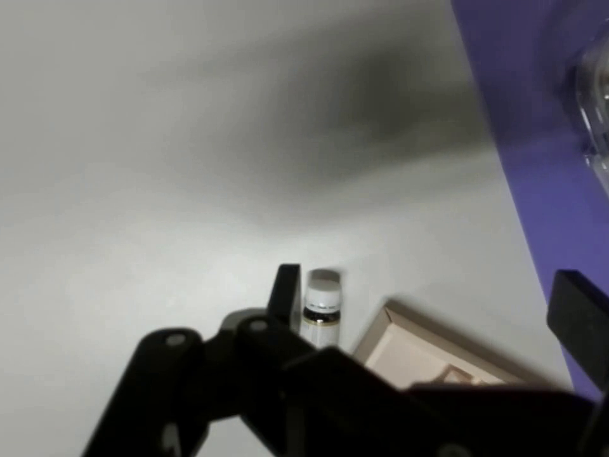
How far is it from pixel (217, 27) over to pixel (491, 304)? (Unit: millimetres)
Around 241 mm.
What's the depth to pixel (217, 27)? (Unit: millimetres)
Around 264 mm.
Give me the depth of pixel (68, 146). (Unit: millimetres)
Around 277 mm.
